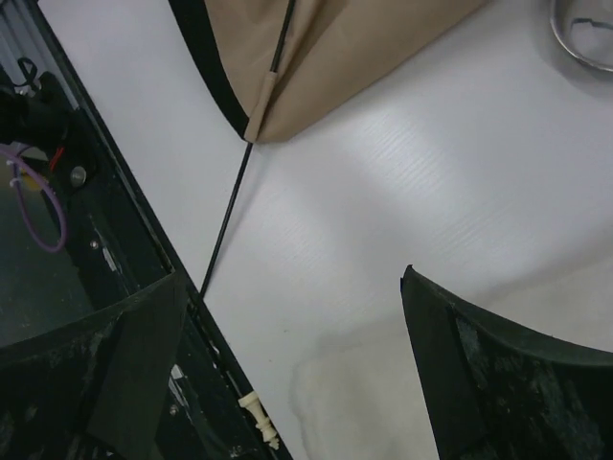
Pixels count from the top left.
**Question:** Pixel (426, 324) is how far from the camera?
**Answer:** 119 millimetres

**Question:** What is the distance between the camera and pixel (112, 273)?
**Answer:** 487 millimetres

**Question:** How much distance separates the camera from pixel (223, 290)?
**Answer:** 427 millimetres

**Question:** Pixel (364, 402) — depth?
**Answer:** 274 millimetres

